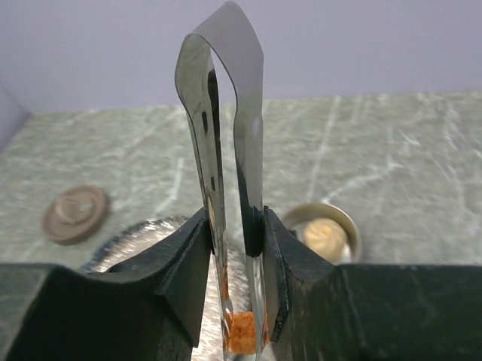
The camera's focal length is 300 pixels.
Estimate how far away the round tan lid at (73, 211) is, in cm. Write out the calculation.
Actual span ≈ 9.1 cm
Edge pixels: (59, 197), (94, 233)
Span in the image = √((94 − 59)² + (233 − 197)²) = 50 px
Depth = focal length × actual span / span in the image = 300 × 9.1 / 50 = 54.6 cm
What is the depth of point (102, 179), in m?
0.59
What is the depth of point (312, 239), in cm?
40.1
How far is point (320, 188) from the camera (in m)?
0.50
